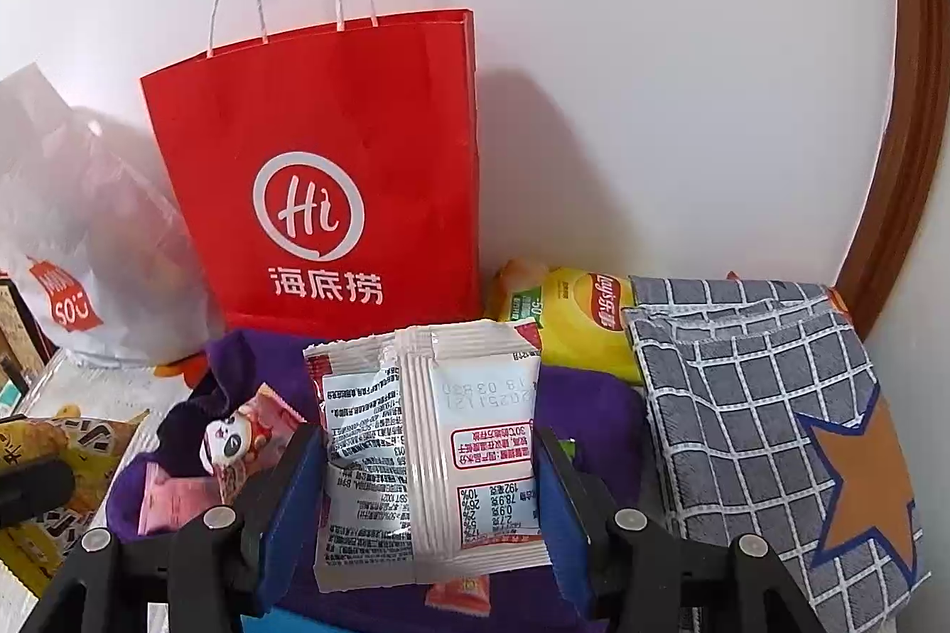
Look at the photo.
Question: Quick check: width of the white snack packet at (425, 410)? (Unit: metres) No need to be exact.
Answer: 0.05

